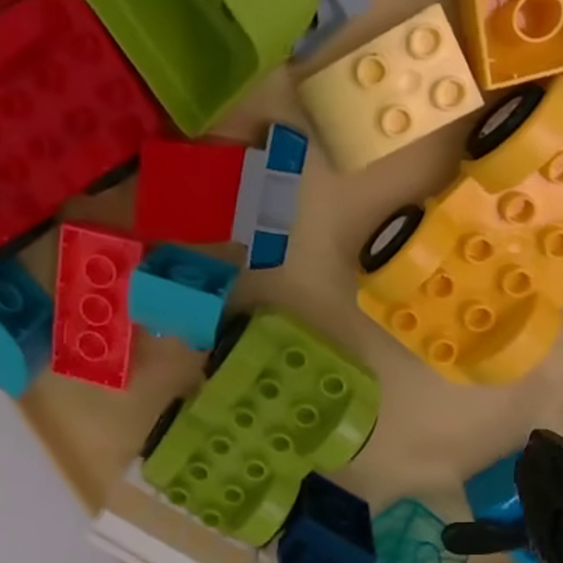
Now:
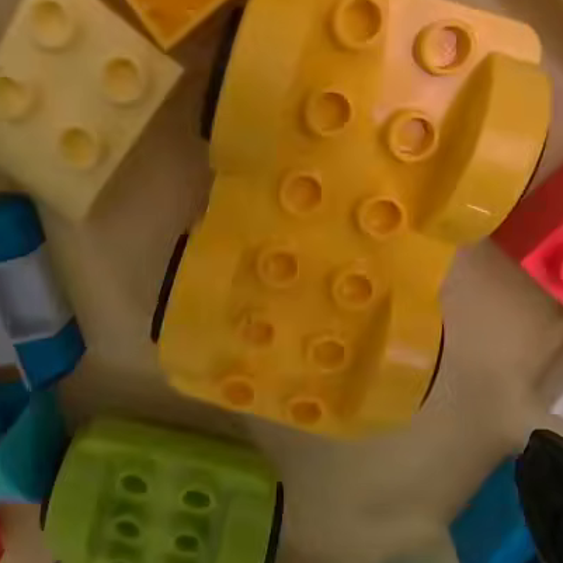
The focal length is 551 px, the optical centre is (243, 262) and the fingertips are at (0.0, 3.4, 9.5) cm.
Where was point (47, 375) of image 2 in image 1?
[263, 260]
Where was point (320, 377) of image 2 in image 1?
[463, 331]
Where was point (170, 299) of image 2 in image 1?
[406, 243]
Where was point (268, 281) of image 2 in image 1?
[468, 256]
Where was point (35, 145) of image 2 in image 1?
[366, 107]
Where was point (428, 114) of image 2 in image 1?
out of view
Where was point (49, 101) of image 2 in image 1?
[394, 84]
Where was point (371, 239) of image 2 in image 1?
[545, 255]
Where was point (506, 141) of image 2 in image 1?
out of view
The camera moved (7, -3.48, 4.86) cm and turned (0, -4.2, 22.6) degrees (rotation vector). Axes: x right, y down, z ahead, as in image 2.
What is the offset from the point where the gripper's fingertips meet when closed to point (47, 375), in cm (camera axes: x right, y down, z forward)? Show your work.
Same point in image 1: (263, 260)
Lens distortion: small
Without the rotation = (263, 260) rotated by (0, 4.2, -22.6) degrees = (300, 245)
Disparity in x = 300 − 47 = 253 px
Pixels from centre = 300 − 243 = 57 px
Depth = (focal length × move right − pixels from centre × move ahead) ÷ disparity = (551 × 7 − 57 × 4.86) ÷ 253 = (3857 − 277.02) ÷ 253 = 3579.98 ÷ 253 = 14.2 cm
Right of the camera = (x − centre x) × depth ÷ focal length = (47 − 243) × 14.2 ÷ 551 = -5.1 cm
Down from the camera = (y − centre y) × depth ÷ focal length = (375 − 262) × 14.2 ÷ 551 = 2.9 cm
Offset = (right, down, depth) − fingertips = (-5.1, 2.9, 14.2) − (0.0, 3.4, 9.5) = (-5.1, -0.5, 4.7) cm
If I closed now, would that point be between the fingertips? no
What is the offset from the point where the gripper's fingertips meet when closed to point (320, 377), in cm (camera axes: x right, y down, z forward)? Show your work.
Same point in image 1: (463, 331)
Lens distortion: small
Without the rotation = (463, 331) rotated by (0, 4.2, -22.6) degrees = (520, 232)
Disparity in x = 520 − 320 = 200 px
Pixels from centre = 520 − 243 = 277 px
Depth = (focal length × move right − pixels from centre × move ahead) ÷ disparity = (551 × 7 − 277 × 4.86) ÷ 200 = (3857 − 1346.22) ÷ 200 = 2510.78 ÷ 200 = 12.6 cm
Right of the camera = (x − centre x) × depth ÷ focal length = (320 − 243) × 12.6 ÷ 551 = 1.8 cm
Down from the camera = (y − centre y) × depth ÷ focal length = (377 − 262) × 12.6 ÷ 551 = 2.6 cm
Offset = (right, down, depth) − fingertips = (1.8, 2.6, 12.6) − (0.0, 3.4, 9.5) = (1.8, -0.8, 3.1) cm
If I closed now, would that point be between the fingertips? no
